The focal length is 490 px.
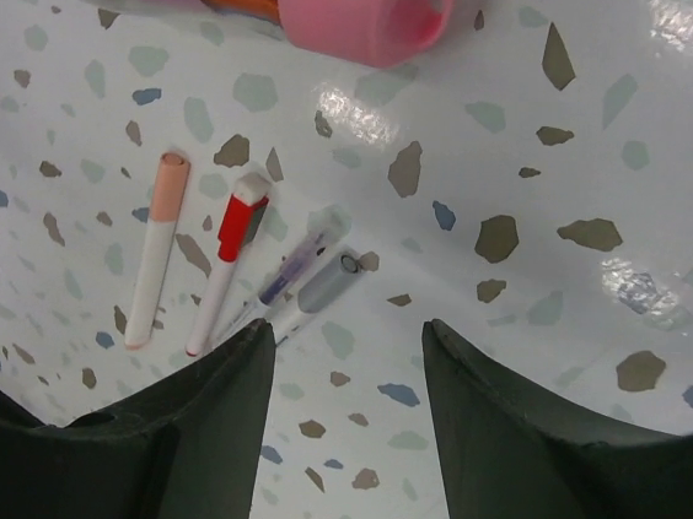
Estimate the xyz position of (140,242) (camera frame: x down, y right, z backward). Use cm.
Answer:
(-0.9, -10.4, -24.5)

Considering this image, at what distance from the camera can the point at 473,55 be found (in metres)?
0.151

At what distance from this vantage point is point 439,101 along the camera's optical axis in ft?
0.528

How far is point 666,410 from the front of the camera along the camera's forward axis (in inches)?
6.86

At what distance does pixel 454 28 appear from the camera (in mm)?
150

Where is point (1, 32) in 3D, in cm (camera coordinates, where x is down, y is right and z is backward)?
(-10.5, -15.9, -22.3)

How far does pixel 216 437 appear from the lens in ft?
0.283

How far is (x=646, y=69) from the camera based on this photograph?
0.135 metres

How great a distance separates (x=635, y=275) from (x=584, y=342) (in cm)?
3.2

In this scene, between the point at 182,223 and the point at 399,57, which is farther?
the point at 182,223

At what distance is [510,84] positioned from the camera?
0.493 feet

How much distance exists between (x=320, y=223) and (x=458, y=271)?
5.9cm

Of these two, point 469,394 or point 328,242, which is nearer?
point 469,394

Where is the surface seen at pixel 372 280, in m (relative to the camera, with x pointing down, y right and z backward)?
(0.009, 0.011, -0.201)

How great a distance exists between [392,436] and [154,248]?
14.6cm

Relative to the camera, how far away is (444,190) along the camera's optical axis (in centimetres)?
17.3

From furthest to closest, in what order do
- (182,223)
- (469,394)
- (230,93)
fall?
(182,223)
(230,93)
(469,394)

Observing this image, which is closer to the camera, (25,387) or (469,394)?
(469,394)

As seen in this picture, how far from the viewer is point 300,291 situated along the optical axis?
0.218 meters

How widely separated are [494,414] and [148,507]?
2.01 inches

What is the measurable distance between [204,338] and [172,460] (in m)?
0.195

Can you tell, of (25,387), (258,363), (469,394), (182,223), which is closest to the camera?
(469,394)

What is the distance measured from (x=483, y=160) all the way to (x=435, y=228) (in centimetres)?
3.1
